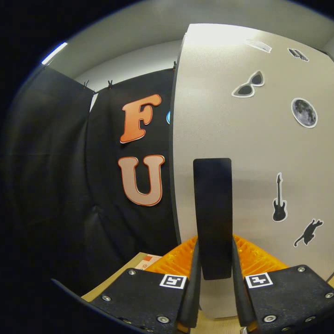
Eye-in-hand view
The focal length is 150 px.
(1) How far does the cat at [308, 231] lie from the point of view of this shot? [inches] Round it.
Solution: approx. 5 in
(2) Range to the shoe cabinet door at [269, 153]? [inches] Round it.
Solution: approx. 6 in
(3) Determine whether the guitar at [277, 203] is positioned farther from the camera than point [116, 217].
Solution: no
